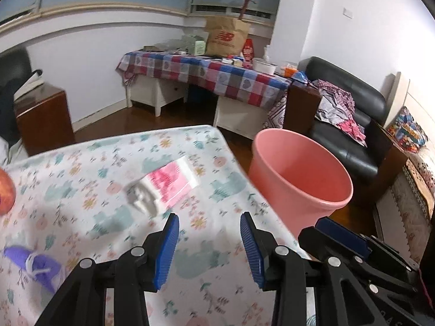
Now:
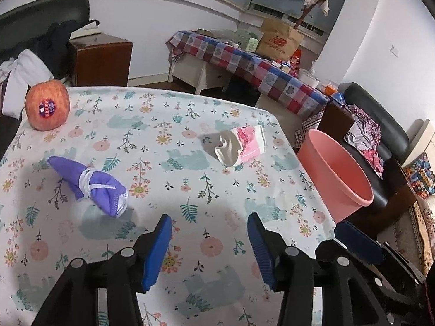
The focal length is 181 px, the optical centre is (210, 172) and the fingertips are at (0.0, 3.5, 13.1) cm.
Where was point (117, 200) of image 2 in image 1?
[53, 282]
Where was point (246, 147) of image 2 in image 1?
[169, 189]
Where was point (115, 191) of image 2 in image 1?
[50, 274]
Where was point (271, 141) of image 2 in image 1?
[211, 163]
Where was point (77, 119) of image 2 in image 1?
[22, 198]
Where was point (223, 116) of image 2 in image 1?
[152, 151]
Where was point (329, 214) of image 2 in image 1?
[290, 236]
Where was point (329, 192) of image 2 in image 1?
[289, 206]
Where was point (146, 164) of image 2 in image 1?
[76, 236]
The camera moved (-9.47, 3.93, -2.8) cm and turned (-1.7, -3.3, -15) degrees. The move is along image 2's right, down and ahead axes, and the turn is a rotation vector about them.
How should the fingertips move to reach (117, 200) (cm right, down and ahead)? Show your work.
In image 1: (53, 282)
Lens distortion: too large to triangulate
Estimated depth ≈ 14.0 cm
Right of the camera ≈ -8.0 cm
Down from the camera ≈ 2.5 cm
Offset = (right, down, depth) - fingertips = (-8.0, 2.5, 14.0) - (0.0, 3.5, 13.1) = (-8.0, -1.0, 0.9) cm
If I closed now, would that point be between the fingertips? no
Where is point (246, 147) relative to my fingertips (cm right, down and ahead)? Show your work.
In image 1: (169, 189)
Lens distortion: small
Without the rotation = (169, 189) rotated by (1.7, 3.3, 15) degrees = (178, 174)
Shift in x = 178 - 246 = -68 px
Pixels from centre = 178 - 210 = -32 px
Depth = (focal length * move right - pixels from centre * move ahead) / shift = (181 * (-9.47) - (-32) * (-2.8)) / (-68) = (-1714.07 - 89.6) / (-68) = -1803.67 / (-68) = 26.5 cm
Right of the camera = (x - centre x) * depth / focal length = (246 - 210) * 26.5 / 181 = 5.3 cm
Down from the camera = (y - centre y) * depth / focal length = (147 - 172) * 26.5 / 181 = -3.7 cm
Offset = (right, down, depth) - fingertips = (5.3, -3.7, 26.5) - (0.0, 3.5, 13.1) = (5.3, -7.2, 13.4) cm
If I closed now, would that point be between the fingertips? no
